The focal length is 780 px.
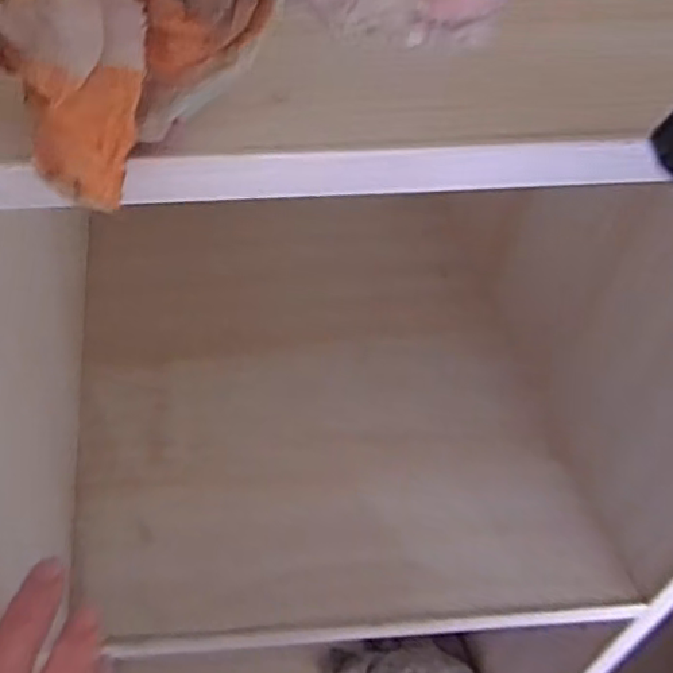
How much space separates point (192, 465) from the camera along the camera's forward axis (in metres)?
0.637

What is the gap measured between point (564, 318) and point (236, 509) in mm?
308

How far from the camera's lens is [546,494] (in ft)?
2.190

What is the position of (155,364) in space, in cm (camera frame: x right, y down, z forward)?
(-16.1, 2.5, 68.9)

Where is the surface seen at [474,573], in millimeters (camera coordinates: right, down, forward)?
(91, 162, 623)

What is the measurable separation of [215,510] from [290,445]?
83 mm

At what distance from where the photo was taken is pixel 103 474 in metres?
0.608

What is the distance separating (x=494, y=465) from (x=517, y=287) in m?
0.177

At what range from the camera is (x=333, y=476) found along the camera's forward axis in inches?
25.65

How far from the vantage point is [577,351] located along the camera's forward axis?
0.675 meters

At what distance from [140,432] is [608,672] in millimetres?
406

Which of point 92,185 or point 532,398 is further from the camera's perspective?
point 532,398

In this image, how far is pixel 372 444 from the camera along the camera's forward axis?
670 millimetres

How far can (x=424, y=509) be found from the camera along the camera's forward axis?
0.643 metres

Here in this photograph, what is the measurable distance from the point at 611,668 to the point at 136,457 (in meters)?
0.400

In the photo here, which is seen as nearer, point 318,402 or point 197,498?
point 197,498

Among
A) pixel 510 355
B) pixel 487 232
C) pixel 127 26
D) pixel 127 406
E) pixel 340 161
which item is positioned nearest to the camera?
pixel 127 26

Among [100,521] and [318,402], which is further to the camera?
[318,402]

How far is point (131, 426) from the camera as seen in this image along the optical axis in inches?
25.32

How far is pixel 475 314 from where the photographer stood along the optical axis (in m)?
0.845

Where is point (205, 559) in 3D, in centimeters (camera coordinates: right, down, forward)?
(-9.8, 15.7, 59.4)

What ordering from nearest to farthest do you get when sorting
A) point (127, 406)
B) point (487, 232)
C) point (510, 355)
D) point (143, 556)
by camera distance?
point (143, 556) < point (127, 406) < point (510, 355) < point (487, 232)

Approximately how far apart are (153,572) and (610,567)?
1.080 feet
